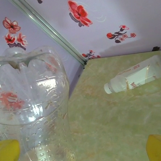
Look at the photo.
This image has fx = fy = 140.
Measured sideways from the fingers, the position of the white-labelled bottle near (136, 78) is 17.6 cm right.
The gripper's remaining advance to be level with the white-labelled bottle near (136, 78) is 34.1 cm.
